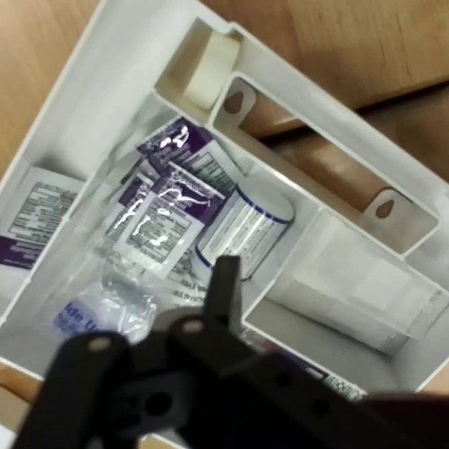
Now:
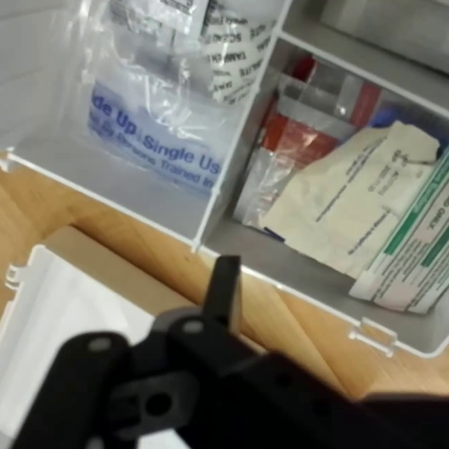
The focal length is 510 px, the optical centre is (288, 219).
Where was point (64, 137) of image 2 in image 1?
[28, 329]
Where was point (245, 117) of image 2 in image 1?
hidden
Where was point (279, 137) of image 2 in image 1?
hidden
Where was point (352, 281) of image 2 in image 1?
hidden
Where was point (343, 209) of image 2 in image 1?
hidden
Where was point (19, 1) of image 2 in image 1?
[42, 258]
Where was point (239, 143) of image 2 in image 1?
hidden
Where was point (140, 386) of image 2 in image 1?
on the gripper
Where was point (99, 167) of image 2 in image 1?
hidden
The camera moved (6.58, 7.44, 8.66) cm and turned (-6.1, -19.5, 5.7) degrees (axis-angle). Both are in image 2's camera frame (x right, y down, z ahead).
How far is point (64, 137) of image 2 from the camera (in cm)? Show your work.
Same point in image 1: (28, 329)
Lens distortion: small
Without the rotation = (28, 329) rotated by (6.1, 19.5, -5.7) degrees = (231, 279)
Parallax in x = 231 − 64 = 167 px
Pixels from centre = 231 − 288 = -57 px
Depth = (focal length × move right − pixels from centre × move ahead) ÷ parallax = (510 × 6.58 − (-57) × 8.66) ÷ 167 = (3355.8 − (-493.62)) ÷ 167 = 3849.42 ÷ 167 = 23.1 cm
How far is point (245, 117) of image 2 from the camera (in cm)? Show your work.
Same point in image 1: hidden, so can't triangulate
Estimated depth ≈ 16.6 cm
